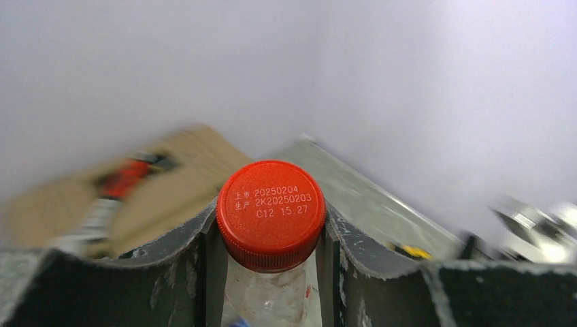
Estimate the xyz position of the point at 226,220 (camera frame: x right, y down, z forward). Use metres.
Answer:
(-0.021, 0.019, 0.103)

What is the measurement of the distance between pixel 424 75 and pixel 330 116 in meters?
0.367

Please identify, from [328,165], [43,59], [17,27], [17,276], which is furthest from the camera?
[328,165]

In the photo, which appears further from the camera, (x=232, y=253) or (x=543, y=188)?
(x=543, y=188)

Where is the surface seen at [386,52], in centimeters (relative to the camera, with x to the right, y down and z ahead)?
(26.5, -30.0, 78.0)

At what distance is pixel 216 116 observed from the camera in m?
0.750

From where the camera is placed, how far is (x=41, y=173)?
550 mm

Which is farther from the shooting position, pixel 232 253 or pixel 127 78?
pixel 127 78

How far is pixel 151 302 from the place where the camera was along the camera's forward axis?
5.8 cm

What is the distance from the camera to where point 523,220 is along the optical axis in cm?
31.6

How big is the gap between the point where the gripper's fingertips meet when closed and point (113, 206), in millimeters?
487

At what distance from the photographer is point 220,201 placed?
4.24 inches

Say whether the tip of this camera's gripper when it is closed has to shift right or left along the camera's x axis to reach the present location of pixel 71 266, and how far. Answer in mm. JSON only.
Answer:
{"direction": "left", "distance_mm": 24}

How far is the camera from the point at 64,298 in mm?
40

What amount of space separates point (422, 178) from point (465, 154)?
14.6 cm

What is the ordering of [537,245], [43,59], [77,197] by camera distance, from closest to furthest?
[537,245] → [43,59] → [77,197]

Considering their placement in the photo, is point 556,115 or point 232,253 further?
point 556,115

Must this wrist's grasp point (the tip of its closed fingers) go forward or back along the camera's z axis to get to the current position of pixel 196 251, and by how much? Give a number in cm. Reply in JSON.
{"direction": "back", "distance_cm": 6.3}

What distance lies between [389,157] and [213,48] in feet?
1.953

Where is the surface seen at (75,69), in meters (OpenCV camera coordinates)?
(-0.369, -0.166, 0.504)

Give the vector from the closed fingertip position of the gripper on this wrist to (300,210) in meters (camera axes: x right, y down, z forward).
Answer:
(0.011, -0.001, -0.045)

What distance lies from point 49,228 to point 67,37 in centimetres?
31.7

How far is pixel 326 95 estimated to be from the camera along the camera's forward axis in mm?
1006

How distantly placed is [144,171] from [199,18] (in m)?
0.330

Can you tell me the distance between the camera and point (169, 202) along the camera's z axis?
1.797ft

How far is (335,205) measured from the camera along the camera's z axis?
0.859m
